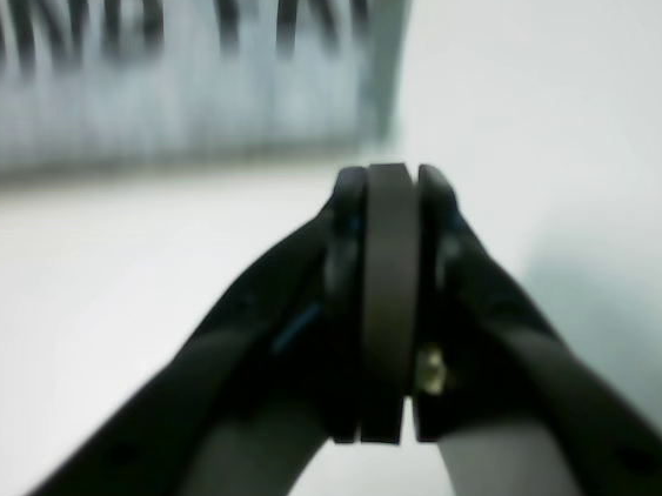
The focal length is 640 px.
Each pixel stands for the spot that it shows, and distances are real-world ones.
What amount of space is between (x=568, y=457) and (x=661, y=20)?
0.20 meters

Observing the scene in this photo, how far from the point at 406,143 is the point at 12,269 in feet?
0.46

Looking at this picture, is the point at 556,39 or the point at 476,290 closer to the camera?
the point at 476,290

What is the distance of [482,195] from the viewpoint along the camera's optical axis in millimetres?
209

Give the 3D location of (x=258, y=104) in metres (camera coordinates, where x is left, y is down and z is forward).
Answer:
(0.024, -0.049, 0.222)

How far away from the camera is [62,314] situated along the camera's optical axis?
0.22 metres

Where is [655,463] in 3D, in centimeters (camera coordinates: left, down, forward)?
(-3.2, 2.1, 6.0)

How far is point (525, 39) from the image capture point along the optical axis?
218 mm

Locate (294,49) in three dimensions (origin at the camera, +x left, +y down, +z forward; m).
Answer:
(0.012, -0.069, 0.223)

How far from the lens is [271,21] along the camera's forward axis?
0.745 feet

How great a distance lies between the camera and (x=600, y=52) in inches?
8.37

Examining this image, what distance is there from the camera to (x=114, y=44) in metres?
0.24

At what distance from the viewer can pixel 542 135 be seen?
0.21 metres

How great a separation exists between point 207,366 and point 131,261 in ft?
0.51

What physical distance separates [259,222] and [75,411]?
8.4cm

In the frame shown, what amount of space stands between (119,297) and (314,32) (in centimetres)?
11.2

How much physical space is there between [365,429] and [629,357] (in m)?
0.12

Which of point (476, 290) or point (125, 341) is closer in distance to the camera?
point (476, 290)

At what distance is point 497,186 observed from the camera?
0.684 feet

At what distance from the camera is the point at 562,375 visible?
0.236ft

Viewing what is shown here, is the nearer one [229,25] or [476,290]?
[476,290]
